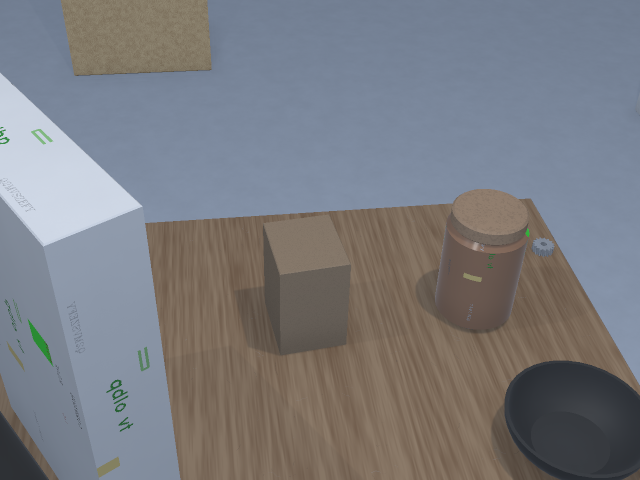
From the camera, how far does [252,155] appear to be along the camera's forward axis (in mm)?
2407

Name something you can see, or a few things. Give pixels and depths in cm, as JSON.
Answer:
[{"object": "jar", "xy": [482, 258], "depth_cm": 71.3}, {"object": "gear", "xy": [542, 247], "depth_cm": 86.1}]

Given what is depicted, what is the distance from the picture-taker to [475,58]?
9.671ft

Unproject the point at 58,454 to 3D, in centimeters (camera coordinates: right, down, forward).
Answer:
(-18.8, 15.5, 58.8)

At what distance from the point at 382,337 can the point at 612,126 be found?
2073mm

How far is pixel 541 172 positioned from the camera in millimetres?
2373

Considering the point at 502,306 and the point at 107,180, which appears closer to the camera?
the point at 107,180

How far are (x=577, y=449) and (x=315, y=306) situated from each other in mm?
246

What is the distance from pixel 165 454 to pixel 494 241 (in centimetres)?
33.5

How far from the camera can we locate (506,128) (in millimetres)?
2564

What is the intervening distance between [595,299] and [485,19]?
162.8 cm

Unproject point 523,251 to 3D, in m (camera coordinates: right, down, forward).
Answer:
(0.181, 0.010, 0.727)

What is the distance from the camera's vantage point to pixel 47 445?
61.2 centimetres

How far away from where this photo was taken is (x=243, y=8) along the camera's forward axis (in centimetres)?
325.0

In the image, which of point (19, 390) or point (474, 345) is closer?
point (19, 390)

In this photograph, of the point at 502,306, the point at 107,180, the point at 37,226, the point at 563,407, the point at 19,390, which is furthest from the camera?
the point at 502,306

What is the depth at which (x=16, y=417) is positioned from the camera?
68.0 centimetres

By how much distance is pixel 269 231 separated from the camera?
72.5 cm
